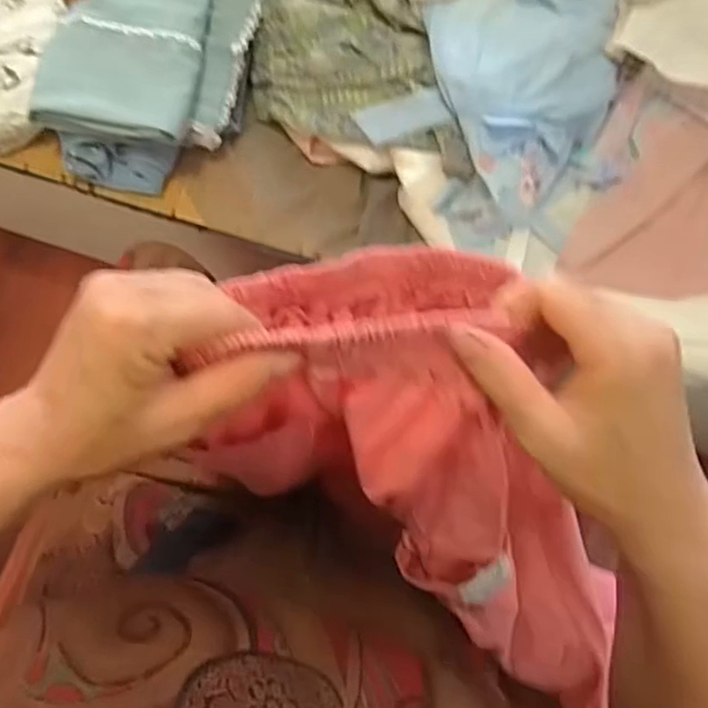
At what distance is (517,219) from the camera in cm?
68.1

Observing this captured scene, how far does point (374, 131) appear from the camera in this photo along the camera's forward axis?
664mm

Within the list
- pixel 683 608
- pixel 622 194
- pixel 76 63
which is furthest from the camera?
pixel 622 194

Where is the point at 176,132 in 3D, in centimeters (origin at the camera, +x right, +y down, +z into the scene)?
(-18.2, -22.6, 62.9)

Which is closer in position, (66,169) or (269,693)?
(269,693)

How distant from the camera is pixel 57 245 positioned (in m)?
1.066

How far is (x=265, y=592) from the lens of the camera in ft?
1.123

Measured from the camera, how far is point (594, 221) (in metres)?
0.700

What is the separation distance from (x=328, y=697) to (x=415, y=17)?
57.9 cm

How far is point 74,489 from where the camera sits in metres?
0.518

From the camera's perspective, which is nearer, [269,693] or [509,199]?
[269,693]

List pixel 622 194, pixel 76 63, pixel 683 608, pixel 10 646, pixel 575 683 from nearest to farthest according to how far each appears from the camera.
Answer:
pixel 10 646
pixel 683 608
pixel 575 683
pixel 76 63
pixel 622 194

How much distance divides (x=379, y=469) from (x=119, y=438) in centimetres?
14.4

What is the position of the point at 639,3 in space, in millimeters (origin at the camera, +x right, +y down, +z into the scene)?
(276, -343, 618)

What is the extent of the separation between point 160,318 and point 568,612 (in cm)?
35.6

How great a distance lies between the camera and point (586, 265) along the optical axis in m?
0.707

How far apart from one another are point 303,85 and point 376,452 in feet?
1.542

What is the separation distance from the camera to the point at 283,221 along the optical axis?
2.317 feet

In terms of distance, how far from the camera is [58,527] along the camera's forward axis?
47.5 centimetres

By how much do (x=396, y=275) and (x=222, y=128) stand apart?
15.78 inches

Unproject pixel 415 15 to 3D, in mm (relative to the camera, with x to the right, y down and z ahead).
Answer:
(60, -336, 613)

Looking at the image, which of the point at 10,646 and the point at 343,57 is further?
the point at 343,57

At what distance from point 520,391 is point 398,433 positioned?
2.85 inches
